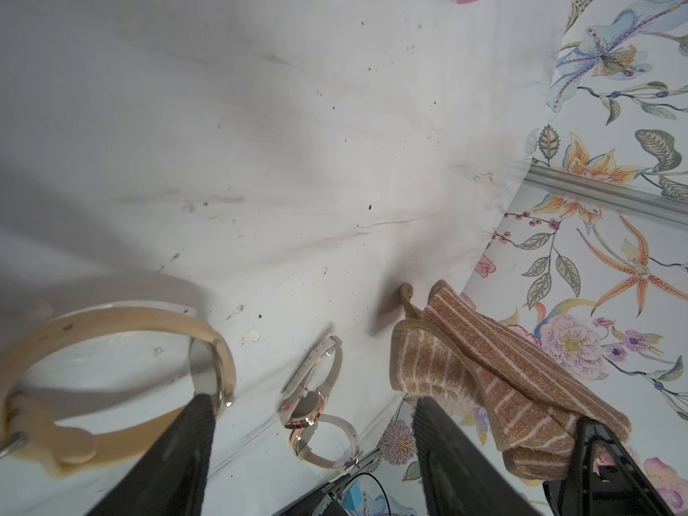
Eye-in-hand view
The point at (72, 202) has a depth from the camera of 74 millimetres.
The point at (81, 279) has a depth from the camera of 84 millimetres.
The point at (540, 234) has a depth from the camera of 736 millimetres.
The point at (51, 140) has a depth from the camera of 65 millimetres.
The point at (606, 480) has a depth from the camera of 230 millimetres.
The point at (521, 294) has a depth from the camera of 710 millimetres.
